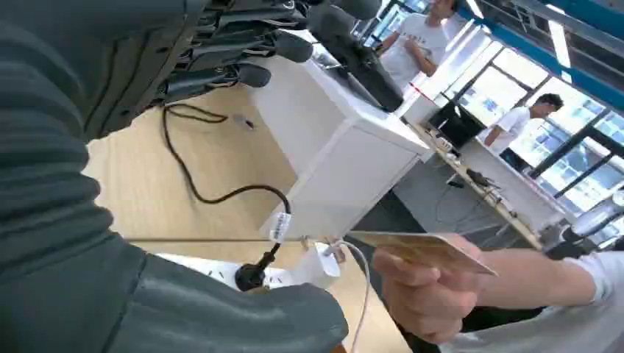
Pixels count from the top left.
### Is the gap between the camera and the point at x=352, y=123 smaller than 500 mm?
yes

